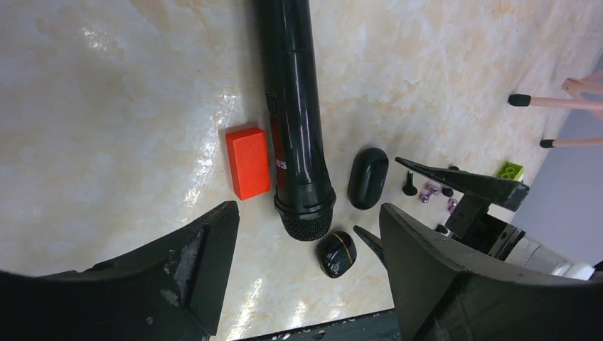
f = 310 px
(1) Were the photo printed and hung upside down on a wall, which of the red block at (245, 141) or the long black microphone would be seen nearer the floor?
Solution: The red block.
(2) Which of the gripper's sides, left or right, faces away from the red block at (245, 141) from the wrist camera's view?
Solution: Right.
